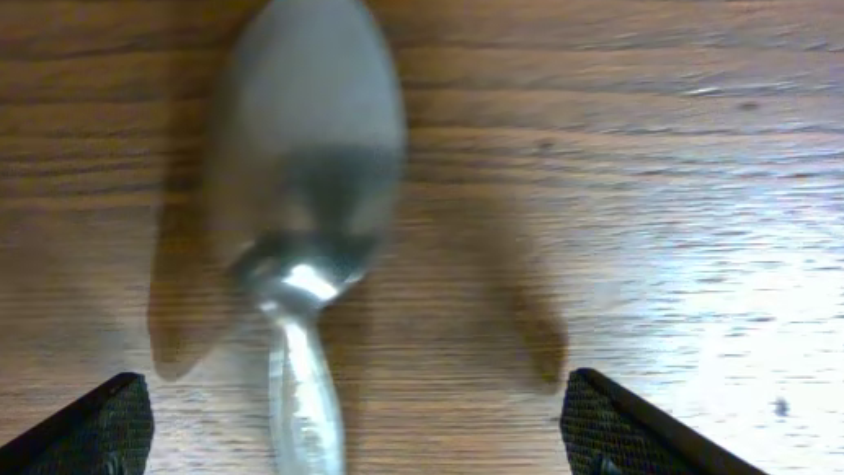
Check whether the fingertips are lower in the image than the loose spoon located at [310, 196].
Yes
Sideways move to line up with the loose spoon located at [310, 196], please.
Left: 0.6 centimeters
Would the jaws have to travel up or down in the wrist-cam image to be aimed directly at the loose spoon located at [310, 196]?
Up
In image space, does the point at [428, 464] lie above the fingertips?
No
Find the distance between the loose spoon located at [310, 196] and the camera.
7.4 centimeters
